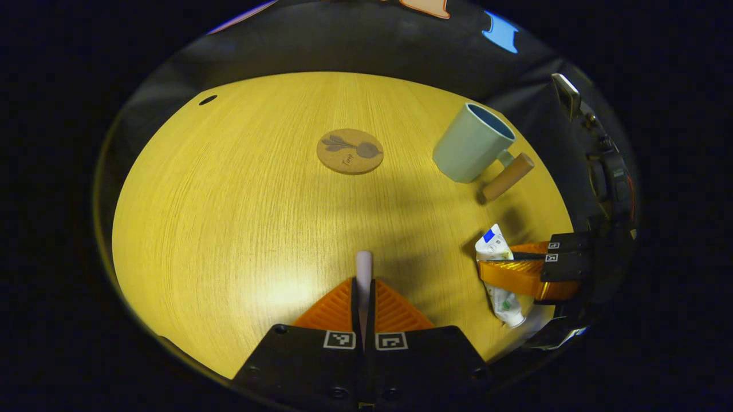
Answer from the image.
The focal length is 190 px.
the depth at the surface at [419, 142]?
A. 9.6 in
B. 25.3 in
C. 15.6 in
A.

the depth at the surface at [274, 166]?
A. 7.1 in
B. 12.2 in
A.

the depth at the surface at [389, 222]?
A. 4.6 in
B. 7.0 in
B.

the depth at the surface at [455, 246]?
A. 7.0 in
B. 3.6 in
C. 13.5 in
A.

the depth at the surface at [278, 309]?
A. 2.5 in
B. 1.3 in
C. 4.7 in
C.

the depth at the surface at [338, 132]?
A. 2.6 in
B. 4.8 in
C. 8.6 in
C.

